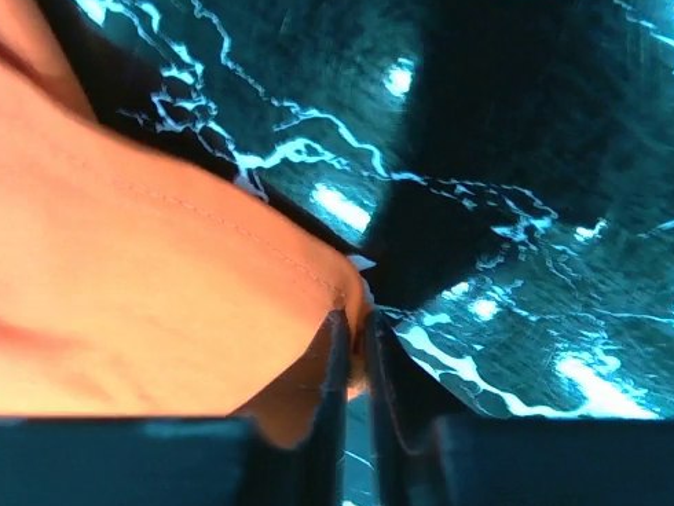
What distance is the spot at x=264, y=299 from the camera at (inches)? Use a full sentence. Seen from the camera, the spot at x=264, y=299 lies at a depth of 6.1 inches.
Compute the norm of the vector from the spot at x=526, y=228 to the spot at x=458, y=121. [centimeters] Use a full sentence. As the crow flies, the spot at x=526, y=228 to the spot at x=458, y=121 is 2.9 centimeters.
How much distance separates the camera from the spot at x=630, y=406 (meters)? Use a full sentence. The spot at x=630, y=406 is at a depth of 0.139 meters.
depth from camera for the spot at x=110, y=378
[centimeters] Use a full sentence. The distance between the lens and the spot at x=110, y=378 is 20.7 centimeters.
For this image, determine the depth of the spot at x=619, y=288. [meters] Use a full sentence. In camera coordinates, the spot at x=619, y=288 has a depth of 0.116 meters.
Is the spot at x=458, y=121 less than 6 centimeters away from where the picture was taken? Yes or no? No.
